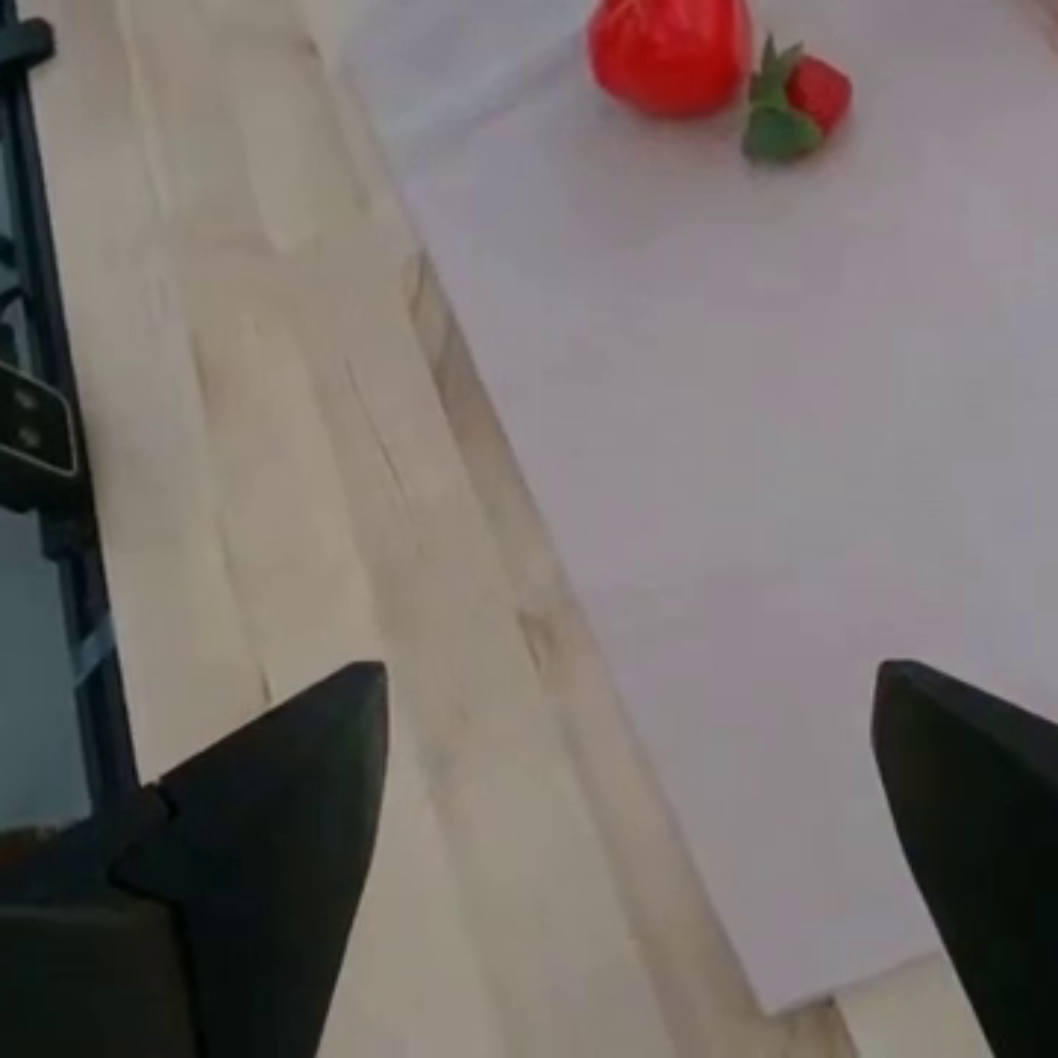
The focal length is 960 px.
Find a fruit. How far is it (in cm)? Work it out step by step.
Location: (671, 45)
Endpoints: (589, 60), (747, 60)
Span in pixels = 747 - 589 = 158 px
Real span ≈ 5.6 cm
Distance from the camera = focal length × real span / span in pixels = 960 × 5.6 / 158 = 34.0 cm
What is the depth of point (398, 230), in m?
0.39
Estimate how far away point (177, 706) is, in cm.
34.5
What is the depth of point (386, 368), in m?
0.37
